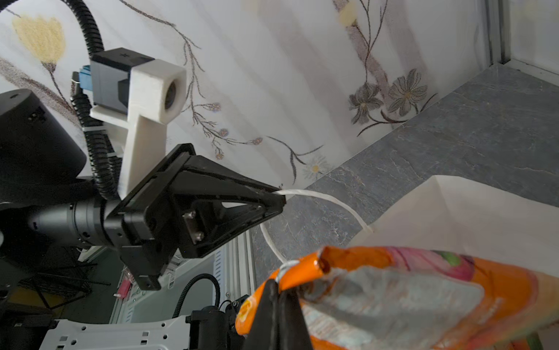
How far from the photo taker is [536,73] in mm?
478

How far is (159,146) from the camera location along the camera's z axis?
0.603 ft

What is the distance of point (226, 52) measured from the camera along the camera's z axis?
0.463 metres

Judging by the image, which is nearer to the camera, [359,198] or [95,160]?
[95,160]

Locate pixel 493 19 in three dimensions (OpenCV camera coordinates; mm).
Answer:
(437, -297, 490)

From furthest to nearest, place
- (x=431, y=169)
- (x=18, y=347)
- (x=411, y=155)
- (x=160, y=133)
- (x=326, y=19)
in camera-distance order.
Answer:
1. (x=411, y=155)
2. (x=431, y=169)
3. (x=326, y=19)
4. (x=18, y=347)
5. (x=160, y=133)

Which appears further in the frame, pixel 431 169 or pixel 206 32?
pixel 431 169

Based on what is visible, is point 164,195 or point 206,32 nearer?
point 164,195

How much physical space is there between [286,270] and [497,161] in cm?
52.0

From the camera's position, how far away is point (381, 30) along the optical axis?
1.586 ft

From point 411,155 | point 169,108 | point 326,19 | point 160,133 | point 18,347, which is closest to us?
point 169,108

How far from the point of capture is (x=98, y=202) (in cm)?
18.4

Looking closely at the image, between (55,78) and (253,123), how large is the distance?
0.386 m

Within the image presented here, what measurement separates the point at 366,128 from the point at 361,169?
0.105 metres

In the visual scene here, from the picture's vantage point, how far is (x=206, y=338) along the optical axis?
42.6 centimetres

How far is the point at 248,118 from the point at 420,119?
399 mm

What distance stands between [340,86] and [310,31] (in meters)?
0.135

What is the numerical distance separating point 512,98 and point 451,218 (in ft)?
1.406

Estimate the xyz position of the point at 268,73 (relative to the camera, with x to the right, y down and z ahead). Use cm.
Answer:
(-2.3, -19.9, 50.2)

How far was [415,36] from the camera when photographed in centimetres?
50.0

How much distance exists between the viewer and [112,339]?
0.387 meters

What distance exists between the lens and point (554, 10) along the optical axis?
410 mm

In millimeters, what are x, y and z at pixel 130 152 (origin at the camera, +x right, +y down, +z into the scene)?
(-98, -14, 159)
